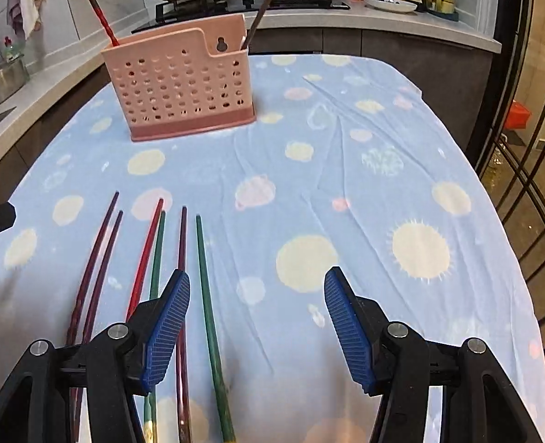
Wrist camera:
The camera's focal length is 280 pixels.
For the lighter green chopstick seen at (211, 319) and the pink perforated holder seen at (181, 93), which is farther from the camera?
pink perforated holder

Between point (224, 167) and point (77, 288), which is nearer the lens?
point (77, 288)

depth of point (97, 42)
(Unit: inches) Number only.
29.9

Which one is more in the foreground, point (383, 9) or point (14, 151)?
point (14, 151)

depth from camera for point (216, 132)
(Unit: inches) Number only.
14.3

